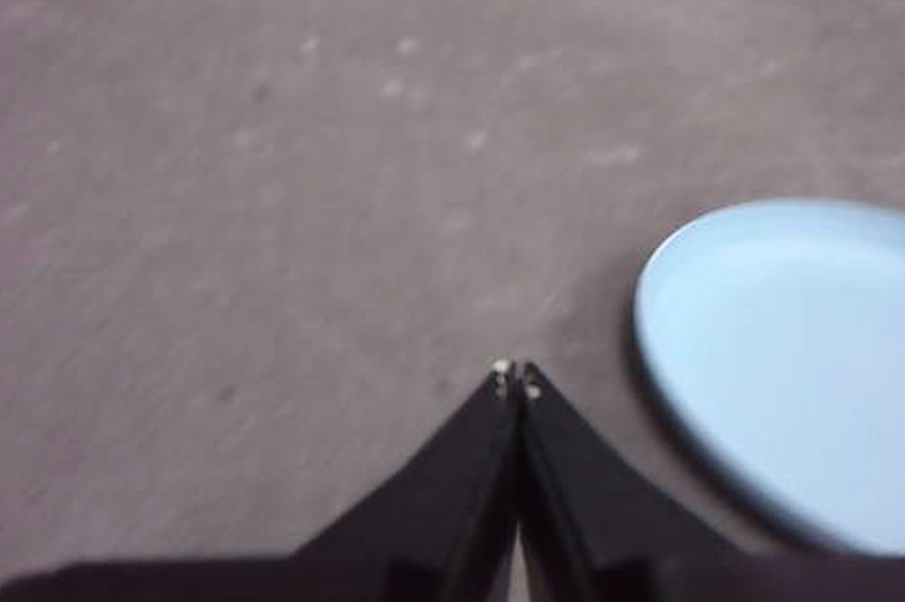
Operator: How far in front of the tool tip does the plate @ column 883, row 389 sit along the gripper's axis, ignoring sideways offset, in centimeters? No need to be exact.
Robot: Approx. 17 cm.
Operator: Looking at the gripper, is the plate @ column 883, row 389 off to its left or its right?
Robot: Right.
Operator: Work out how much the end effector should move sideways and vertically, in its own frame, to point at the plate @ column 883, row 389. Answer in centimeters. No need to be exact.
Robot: 14 cm to the right; 11 cm down.
